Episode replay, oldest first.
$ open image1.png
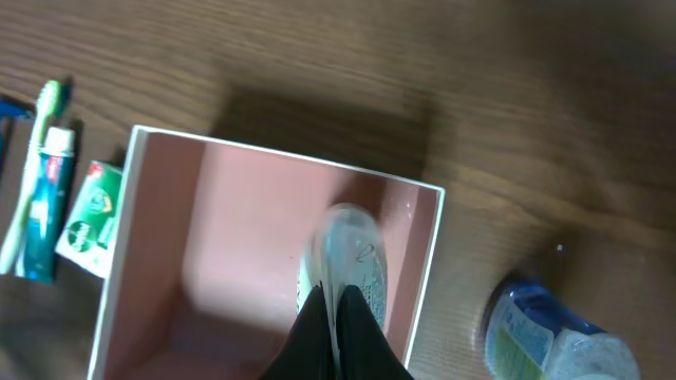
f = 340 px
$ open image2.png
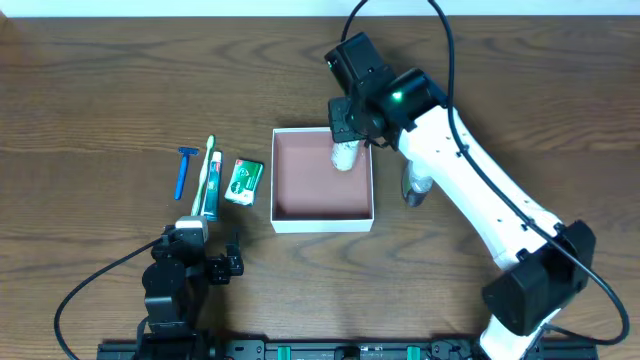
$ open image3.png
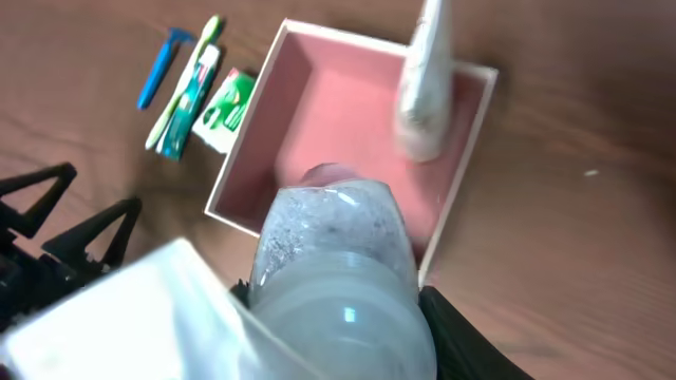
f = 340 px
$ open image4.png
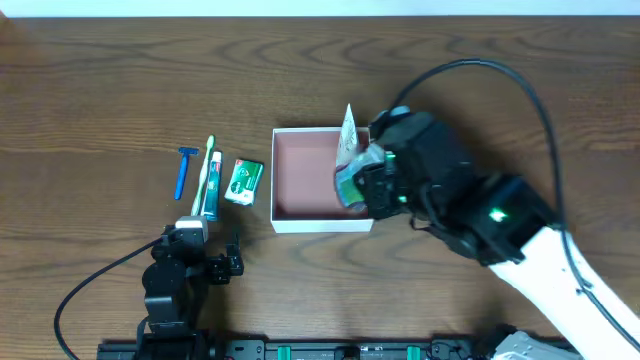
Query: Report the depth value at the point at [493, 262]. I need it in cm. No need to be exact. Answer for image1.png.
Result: 28
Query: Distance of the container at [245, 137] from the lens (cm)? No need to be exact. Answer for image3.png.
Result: 31
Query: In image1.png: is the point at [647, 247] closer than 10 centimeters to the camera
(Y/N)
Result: N
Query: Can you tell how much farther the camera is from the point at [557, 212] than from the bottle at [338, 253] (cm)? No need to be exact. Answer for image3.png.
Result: 24
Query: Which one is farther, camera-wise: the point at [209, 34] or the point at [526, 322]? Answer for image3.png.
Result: point at [209, 34]
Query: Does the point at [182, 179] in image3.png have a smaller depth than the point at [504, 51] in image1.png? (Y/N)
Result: N
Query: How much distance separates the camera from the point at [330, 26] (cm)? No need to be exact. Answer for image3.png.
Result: 40
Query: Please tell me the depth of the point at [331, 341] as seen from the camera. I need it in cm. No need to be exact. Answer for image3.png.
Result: 7
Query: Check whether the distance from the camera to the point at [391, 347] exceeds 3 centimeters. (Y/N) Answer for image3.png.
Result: Y
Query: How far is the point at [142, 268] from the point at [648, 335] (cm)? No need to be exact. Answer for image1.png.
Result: 39
